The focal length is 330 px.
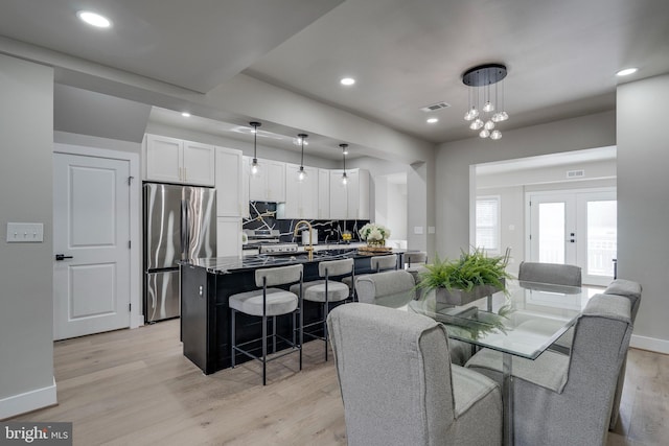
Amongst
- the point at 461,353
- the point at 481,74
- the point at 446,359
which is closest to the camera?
the point at 446,359

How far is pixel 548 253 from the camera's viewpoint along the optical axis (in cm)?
761

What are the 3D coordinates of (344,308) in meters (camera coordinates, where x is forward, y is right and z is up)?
(1.38, 0.04, -0.36)

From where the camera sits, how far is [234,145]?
5695 millimetres

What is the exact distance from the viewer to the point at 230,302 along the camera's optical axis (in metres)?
2.83

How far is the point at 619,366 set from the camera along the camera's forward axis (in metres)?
1.39

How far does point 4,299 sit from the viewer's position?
214cm

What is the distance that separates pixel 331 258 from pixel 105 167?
285 cm

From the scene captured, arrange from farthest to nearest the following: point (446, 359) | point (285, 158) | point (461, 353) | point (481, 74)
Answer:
point (285, 158) → point (481, 74) → point (461, 353) → point (446, 359)

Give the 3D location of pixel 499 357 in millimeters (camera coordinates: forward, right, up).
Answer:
(1920, 952, -780)

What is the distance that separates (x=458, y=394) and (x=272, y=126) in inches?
116

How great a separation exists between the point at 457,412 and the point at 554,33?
105 inches

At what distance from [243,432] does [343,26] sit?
9.08 feet

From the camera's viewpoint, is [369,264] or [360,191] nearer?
[369,264]

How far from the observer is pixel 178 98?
277 centimetres

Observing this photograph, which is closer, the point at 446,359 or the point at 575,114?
the point at 446,359

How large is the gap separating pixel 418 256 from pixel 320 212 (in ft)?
9.36

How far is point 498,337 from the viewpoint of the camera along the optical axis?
5.35 ft

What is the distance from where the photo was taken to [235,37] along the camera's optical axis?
2055 millimetres

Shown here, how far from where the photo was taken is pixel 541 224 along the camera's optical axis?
770cm

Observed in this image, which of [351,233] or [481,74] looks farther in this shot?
[351,233]

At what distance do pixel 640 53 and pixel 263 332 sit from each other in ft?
12.7

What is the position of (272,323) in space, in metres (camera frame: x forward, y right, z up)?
(3.25, -0.61, -0.98)
